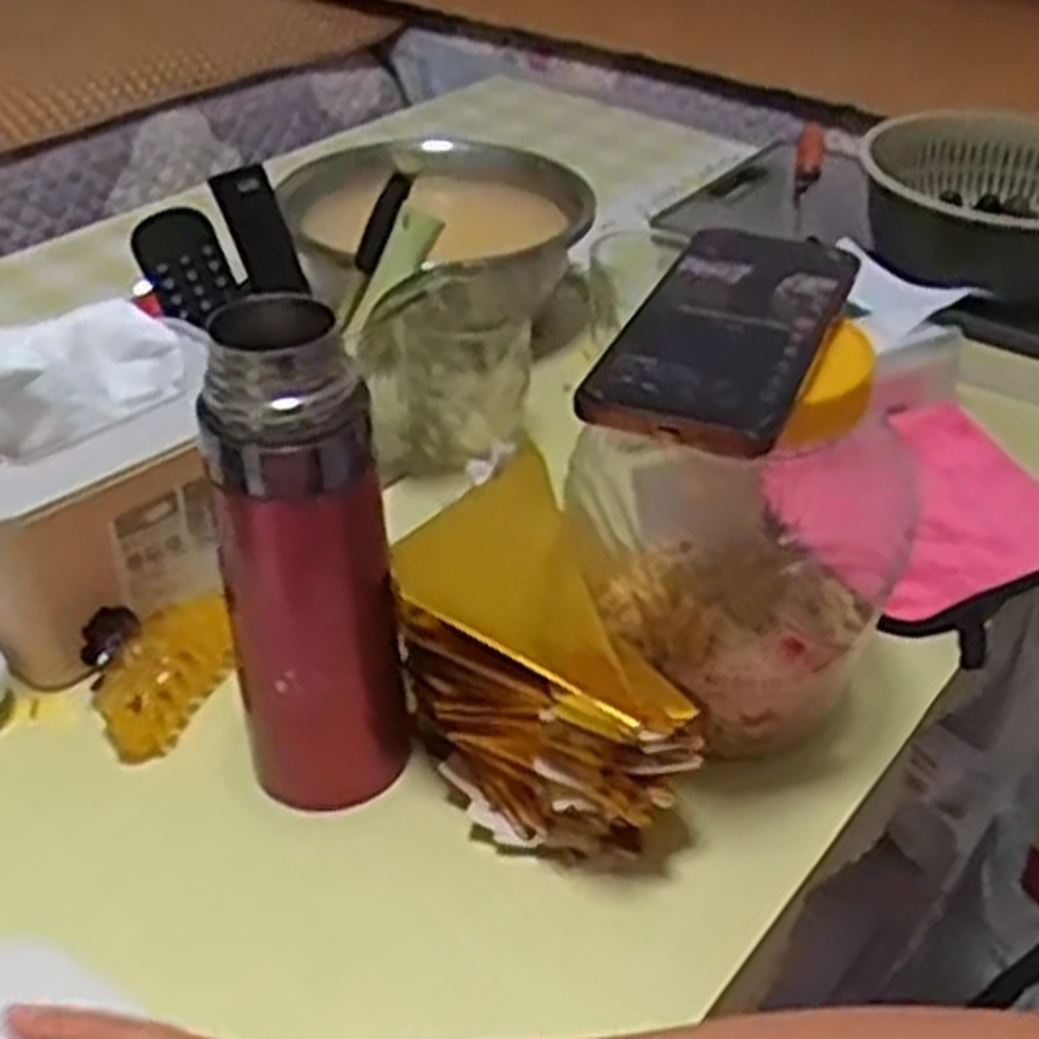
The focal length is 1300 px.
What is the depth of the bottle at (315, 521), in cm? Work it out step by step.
Edges: (263, 295), (338, 811)
Real size across the view: about 20.4 cm
Size in pixels = sqrt((338 - 263)^2 + (811 - 295)^2) = 521 px
Depth = focal length * real size / size in pixels = 1300 * 20.4 / 521 = 50.9 cm
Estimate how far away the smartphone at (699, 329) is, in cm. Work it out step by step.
Edges: (578, 417), (857, 262)
Real size across the view: about 12.3 cm
Size in pixels = sqrt((857 - 578)^2 + (417 - 262)^2) = 319 px
Depth = focal length * real size / size in pixels = 1300 * 12.3 / 319 = 50.1 cm
